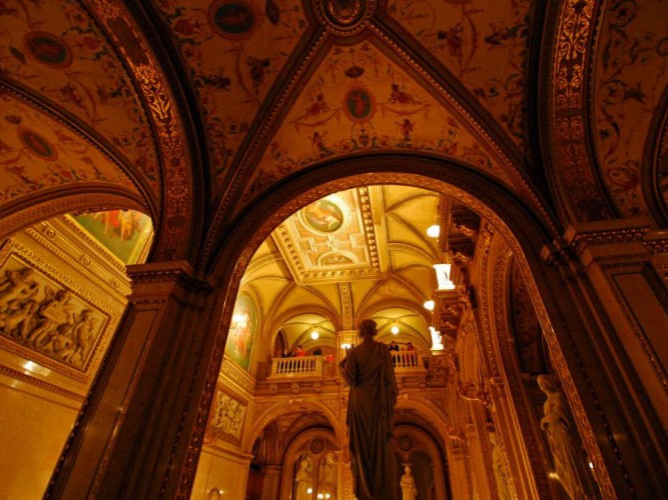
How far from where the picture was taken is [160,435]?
3.19m

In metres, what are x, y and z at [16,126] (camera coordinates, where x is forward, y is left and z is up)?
(4.89, 4.17, 1.63)

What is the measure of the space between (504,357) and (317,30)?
520 cm

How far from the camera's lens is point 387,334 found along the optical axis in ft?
47.7

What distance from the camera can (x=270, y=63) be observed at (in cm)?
434

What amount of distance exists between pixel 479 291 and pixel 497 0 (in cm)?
429

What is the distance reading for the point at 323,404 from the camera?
11.2 meters

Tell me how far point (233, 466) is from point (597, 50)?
11636mm

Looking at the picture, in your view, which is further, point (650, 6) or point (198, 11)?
point (198, 11)

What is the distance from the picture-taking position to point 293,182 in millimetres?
5066

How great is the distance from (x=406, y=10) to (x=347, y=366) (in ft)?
12.5

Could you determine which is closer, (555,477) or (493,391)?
(555,477)

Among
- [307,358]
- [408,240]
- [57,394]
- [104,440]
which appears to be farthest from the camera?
[307,358]

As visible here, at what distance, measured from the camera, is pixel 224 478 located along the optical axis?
372 inches

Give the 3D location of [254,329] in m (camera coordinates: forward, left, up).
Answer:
(11.98, 2.60, -2.65)

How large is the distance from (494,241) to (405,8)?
3.35 m

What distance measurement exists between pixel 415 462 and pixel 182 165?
589 inches

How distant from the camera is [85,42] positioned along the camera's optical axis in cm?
401

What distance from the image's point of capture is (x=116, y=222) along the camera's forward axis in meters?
7.70

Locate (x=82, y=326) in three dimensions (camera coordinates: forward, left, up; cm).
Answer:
(682, 464, -142)

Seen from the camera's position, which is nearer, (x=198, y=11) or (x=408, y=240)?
(x=198, y=11)

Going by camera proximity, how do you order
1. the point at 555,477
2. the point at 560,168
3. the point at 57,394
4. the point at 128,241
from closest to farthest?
the point at 560,168 < the point at 555,477 < the point at 57,394 < the point at 128,241

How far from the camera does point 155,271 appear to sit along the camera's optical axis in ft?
13.0
